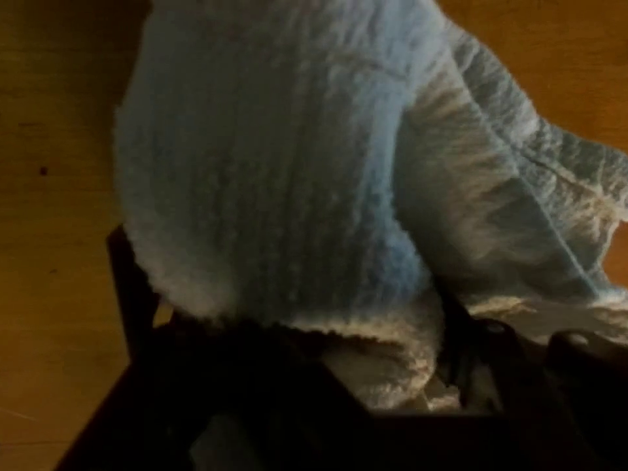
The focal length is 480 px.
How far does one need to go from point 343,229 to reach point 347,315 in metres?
0.023

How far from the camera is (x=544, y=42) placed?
26.9cm

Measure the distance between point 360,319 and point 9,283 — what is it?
22.3 centimetres

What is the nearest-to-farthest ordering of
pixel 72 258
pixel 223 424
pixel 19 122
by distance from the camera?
pixel 223 424 < pixel 19 122 < pixel 72 258

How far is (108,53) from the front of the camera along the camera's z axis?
0.234 meters

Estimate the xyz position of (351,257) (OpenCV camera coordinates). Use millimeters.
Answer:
(9, 6, 121)

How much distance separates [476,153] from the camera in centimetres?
13.6

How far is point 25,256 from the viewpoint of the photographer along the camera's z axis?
0.254 metres

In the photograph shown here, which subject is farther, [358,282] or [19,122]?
[19,122]

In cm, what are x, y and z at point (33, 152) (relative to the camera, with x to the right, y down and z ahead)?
(-14.5, -4.3, 24.0)

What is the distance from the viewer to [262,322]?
124mm

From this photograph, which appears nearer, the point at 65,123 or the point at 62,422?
the point at 65,123

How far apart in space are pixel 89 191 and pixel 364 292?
0.617 ft

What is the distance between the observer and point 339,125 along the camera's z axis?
11.5 centimetres

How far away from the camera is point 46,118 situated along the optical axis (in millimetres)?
237

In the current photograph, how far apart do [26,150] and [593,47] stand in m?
0.308

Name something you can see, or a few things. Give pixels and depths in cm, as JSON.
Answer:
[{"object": "towel", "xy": [267, 163], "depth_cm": 11.6}]

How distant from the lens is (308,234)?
0.390 ft
